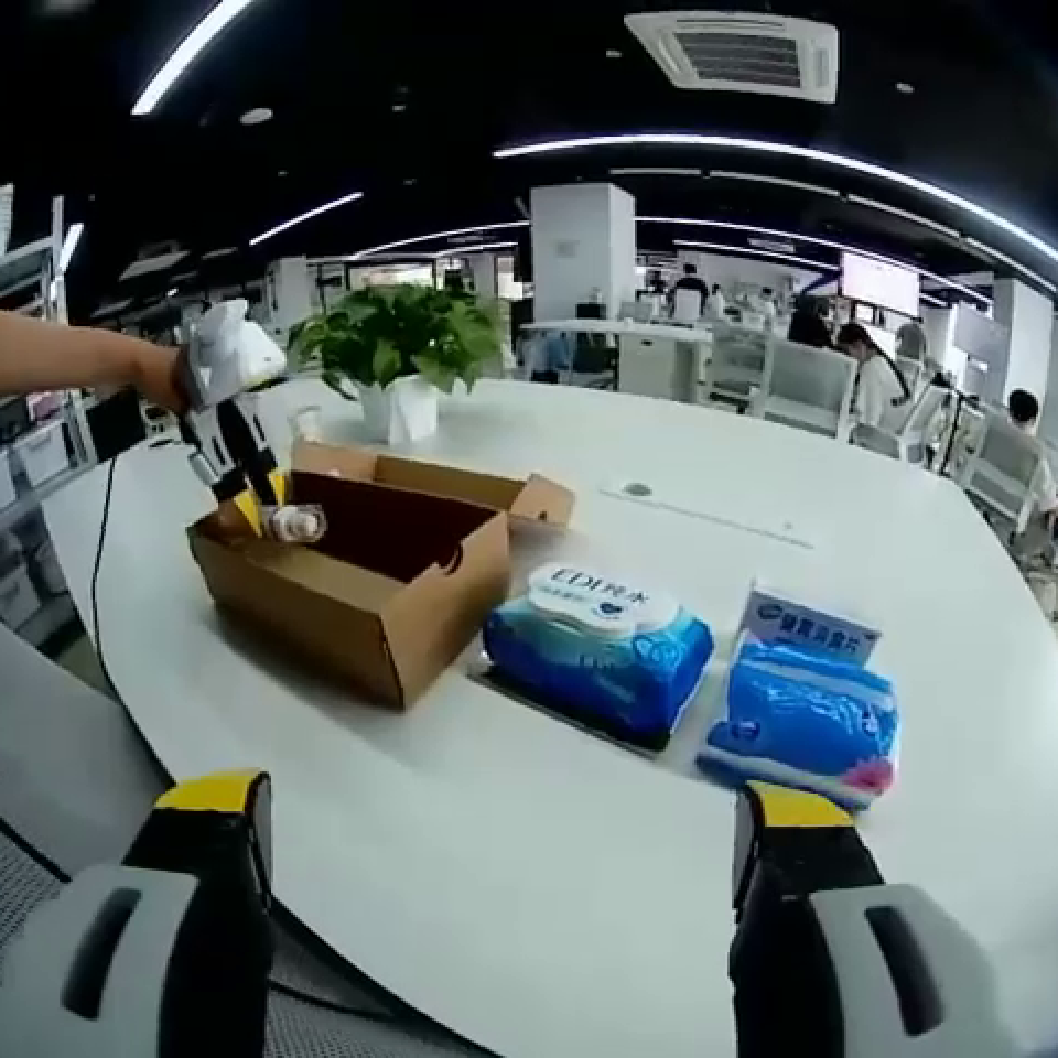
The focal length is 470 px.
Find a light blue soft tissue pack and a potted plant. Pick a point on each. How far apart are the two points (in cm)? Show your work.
Light blue soft tissue pack: at (594, 644), depth ≈ 28.5 cm
Potted plant: at (391, 347), depth ≈ 65.9 cm
Difference across the image ≈ 46.2 cm
Depth difference = 65.9 − 28.5 = 37.4 cm
Total distance = √(difference across the image² + depth difference²) = √(46.2² + 37.4²) = 59.4 cm
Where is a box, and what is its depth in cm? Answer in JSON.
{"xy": [406, 600], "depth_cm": 28.6}
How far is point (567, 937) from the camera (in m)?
0.18
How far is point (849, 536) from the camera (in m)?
0.50
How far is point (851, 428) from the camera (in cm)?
174.8
